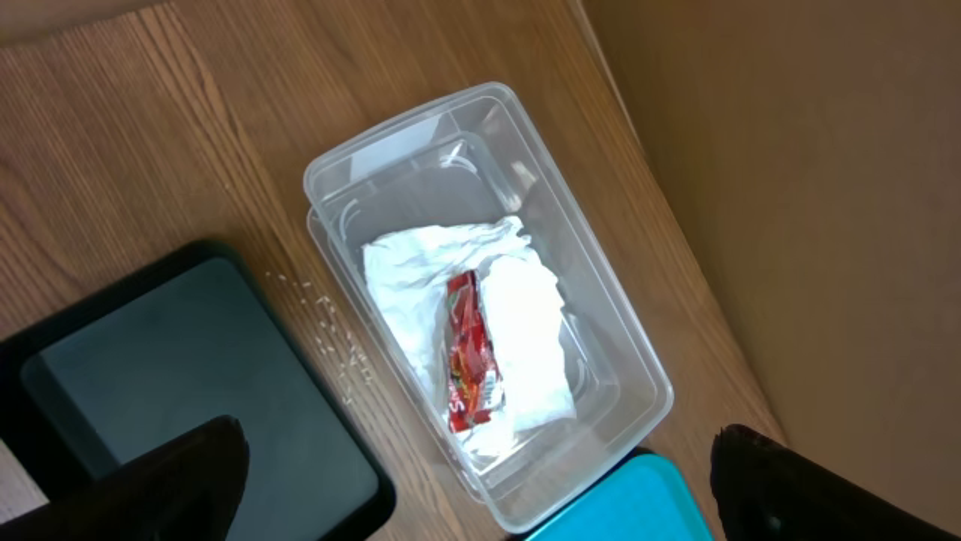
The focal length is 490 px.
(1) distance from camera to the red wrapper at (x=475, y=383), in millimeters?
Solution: 409 mm
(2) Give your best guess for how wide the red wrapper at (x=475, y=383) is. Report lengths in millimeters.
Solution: 37 mm
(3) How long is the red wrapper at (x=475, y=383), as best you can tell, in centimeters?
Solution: 12.9 cm
